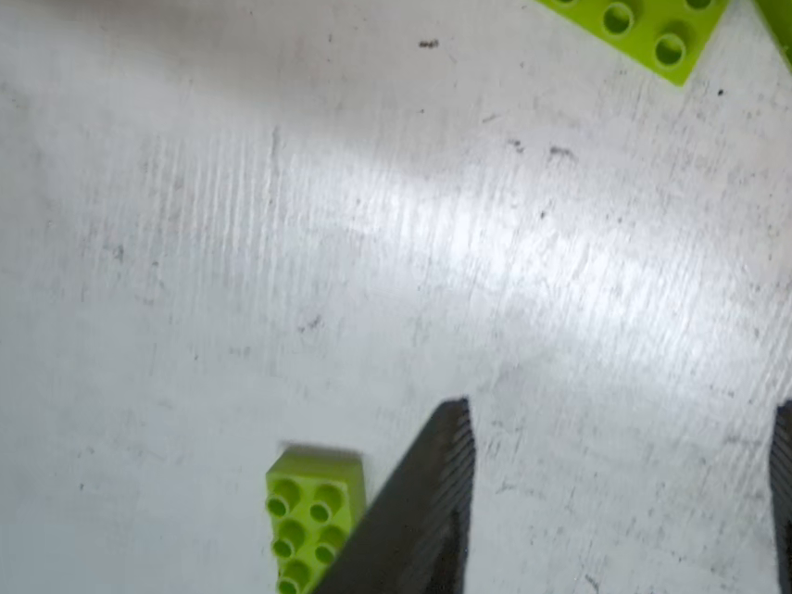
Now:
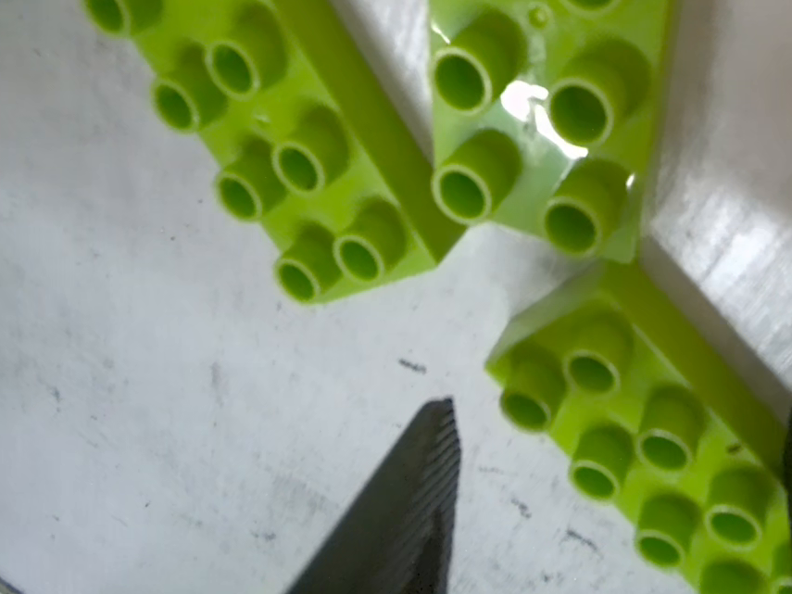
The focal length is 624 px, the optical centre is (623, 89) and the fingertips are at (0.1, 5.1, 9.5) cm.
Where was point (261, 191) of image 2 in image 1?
out of view
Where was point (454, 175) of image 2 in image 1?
out of view
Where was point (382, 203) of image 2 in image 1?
out of view
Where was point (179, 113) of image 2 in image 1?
out of view
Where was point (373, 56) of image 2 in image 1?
out of view
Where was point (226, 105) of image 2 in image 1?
out of view
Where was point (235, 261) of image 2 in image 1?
[299, 11]
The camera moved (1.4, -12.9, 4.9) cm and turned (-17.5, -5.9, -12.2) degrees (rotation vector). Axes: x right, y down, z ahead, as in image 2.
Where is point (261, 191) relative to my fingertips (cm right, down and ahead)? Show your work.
Match in image 1: out of view, so can't triangulate
Depth ≈ 9.9 cm
Right of the camera = (x − centre x) × depth / focal length = (261 − 623) × 9.9 / 624 = -5.7 cm
Down from the camera = (y − centre y) × depth / focal length = (191 − 89) × 9.9 / 624 = 1.6 cm
Offset = (right, down, depth) − fingertips = (-5.7, 1.6, 9.9) − (0.1, 5.1, 9.5) = (-5.8, -3.5, 0.4) cm
Is that point where the fingertips would close? no
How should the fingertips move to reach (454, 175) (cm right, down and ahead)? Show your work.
Match in image 1: out of view, so can't triangulate
Depth ≈ 8.8 cm
Right of the camera = (x − centre x) × depth / focal length = (454 − 623) × 8.8 / 624 = -2.4 cm
Down from the camera = (y − centre y) × depth / focal length = (175 − 89) × 8.8 / 624 = 1.2 cm
Offset = (right, down, depth) − fingertips = (-2.4, 1.2, 8.8) − (0.1, 5.1, 9.5) = (-2.5, -3.9, -0.7) cm
Is that point where the fingertips would close? no
